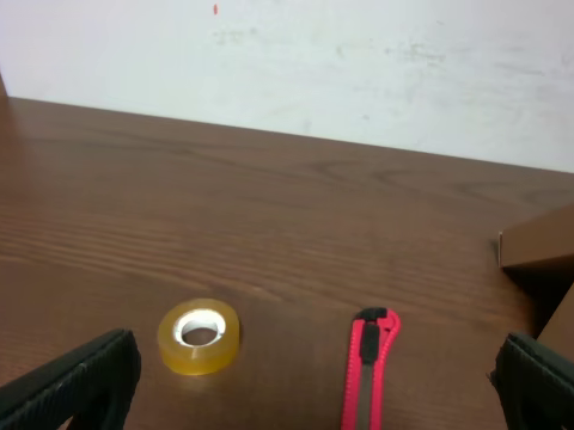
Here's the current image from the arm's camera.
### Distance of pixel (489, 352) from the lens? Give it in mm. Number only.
292

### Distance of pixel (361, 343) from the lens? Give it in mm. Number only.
287

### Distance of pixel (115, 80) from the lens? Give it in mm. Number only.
629

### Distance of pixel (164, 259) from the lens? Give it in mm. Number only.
366

